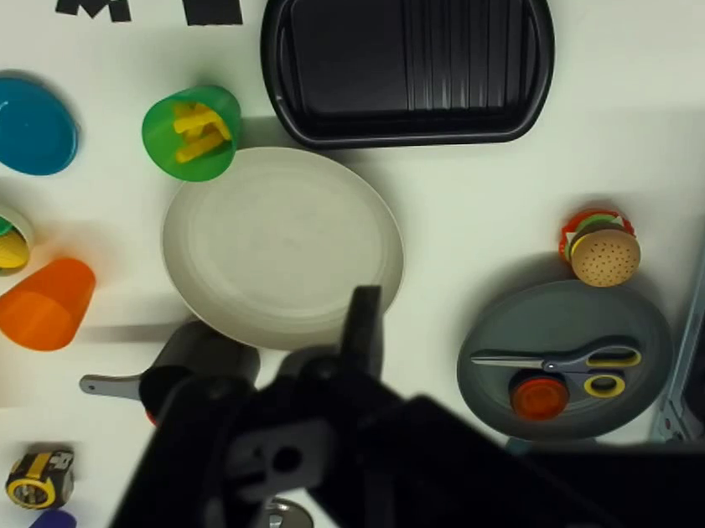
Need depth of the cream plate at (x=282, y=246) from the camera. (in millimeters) 662 mm
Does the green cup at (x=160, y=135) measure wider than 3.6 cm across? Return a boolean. True
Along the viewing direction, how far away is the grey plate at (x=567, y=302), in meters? 0.694 m
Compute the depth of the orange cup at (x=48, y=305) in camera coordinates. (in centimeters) 61.1 cm
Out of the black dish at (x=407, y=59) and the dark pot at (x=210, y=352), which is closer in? The black dish
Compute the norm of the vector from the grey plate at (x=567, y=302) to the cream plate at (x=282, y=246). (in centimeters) 32.2 cm
